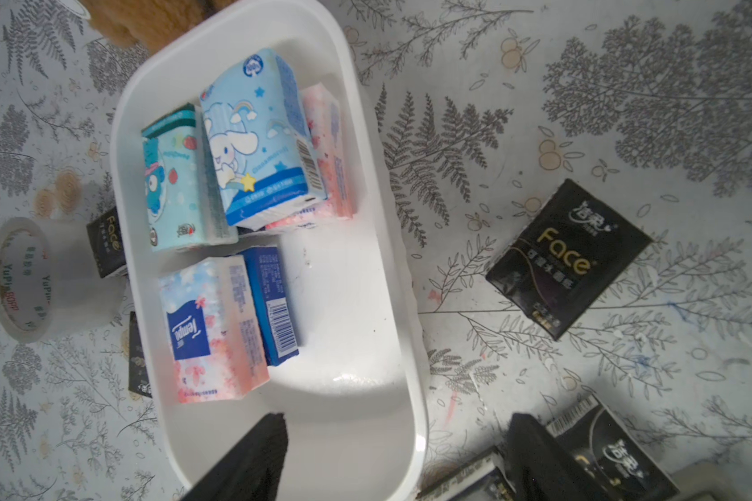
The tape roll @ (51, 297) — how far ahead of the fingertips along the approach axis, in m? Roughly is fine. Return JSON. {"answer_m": 0.13}
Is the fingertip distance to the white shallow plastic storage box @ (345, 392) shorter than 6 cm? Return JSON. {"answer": false}
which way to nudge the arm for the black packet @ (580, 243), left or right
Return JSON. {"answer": "right"}
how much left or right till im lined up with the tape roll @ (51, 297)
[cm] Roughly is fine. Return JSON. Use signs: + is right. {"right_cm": -27}
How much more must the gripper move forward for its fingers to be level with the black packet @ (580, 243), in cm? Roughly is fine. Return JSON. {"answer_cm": 7}
